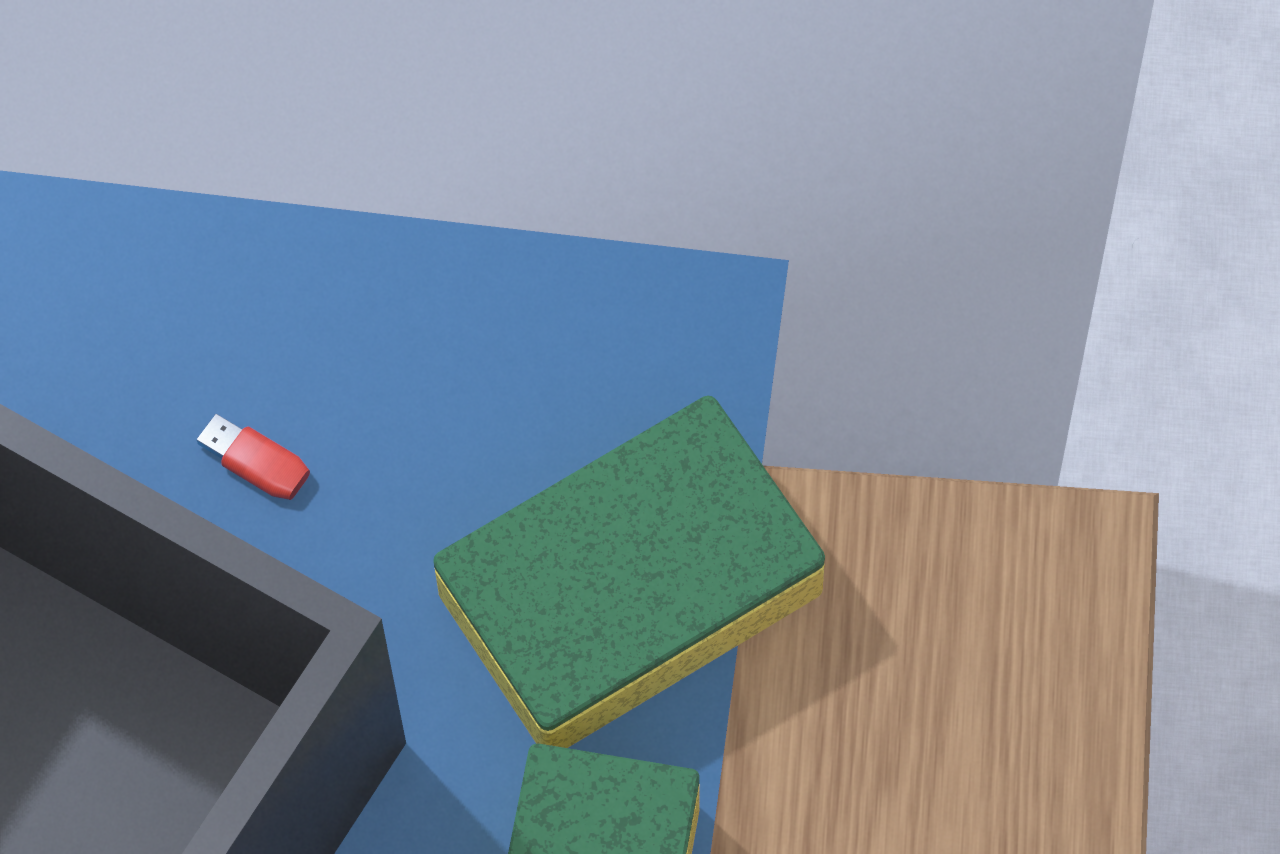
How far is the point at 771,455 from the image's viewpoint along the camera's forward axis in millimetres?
2314

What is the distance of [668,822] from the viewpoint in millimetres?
1391

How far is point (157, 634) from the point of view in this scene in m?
1.452

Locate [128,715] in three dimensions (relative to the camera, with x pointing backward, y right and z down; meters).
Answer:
(-1.444, -0.175, 0.099)

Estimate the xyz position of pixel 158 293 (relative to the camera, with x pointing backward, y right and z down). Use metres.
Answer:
(-1.510, -0.172, -0.048)

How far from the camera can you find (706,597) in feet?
4.677

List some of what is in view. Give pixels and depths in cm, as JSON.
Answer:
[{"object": "sponge", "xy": [629, 574], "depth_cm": 142.9}]

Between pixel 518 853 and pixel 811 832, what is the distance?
0.348 ft

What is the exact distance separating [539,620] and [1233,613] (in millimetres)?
1071

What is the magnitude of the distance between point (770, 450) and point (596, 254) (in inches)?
31.58

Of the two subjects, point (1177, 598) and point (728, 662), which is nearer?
point (728, 662)

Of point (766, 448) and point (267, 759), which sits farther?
point (766, 448)

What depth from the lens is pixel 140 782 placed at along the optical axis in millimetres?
1434

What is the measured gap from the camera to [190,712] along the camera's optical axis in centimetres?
144.4

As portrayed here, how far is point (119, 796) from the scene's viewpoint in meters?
1.432

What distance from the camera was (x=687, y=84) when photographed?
192.7cm

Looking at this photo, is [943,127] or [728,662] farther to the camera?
[943,127]

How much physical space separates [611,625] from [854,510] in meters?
0.106
